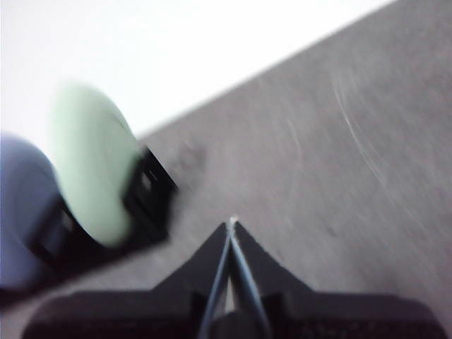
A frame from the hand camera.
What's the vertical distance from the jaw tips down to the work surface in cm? 14.1 centimetres
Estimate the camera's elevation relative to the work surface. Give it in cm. 22.7 centimetres
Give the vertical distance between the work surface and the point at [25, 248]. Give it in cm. 7.2 centimetres
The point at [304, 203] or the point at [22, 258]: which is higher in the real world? the point at [22, 258]
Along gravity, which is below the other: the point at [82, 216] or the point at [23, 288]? the point at [23, 288]
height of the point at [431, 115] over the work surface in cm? 0.0 centimetres
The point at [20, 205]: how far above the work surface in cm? 11.5 centimetres
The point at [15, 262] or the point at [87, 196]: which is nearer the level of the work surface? the point at [15, 262]
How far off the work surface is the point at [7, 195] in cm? 13.6 centimetres
